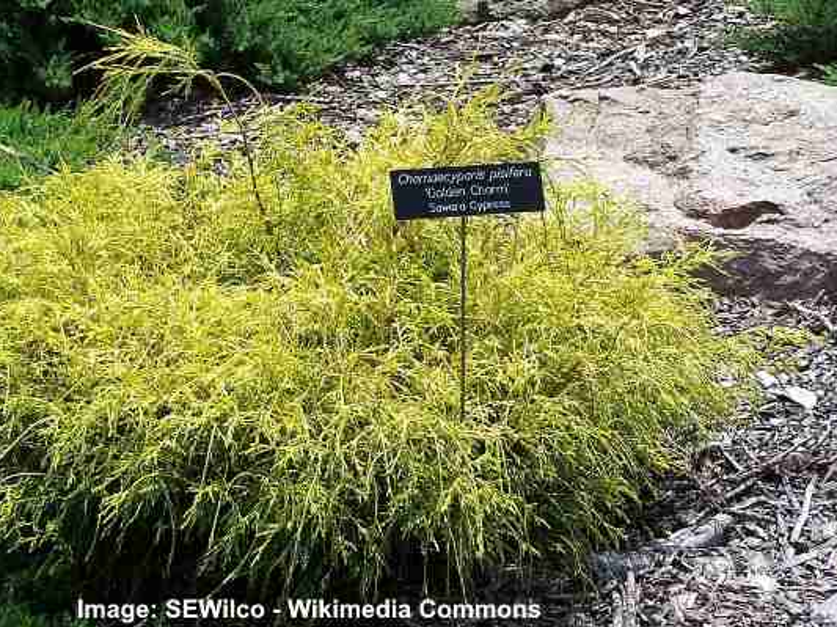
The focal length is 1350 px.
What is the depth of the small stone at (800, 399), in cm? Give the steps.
Edges: (783, 386), (816, 404)
Actual size: about 10.3 cm
Size in pixels = sqrt((816 - 783)^2 + (404 - 386)^2) = 38 px
Depth = focal length * actual size / size in pixels = 1350 * 10.3 / 38 = 365.9 cm
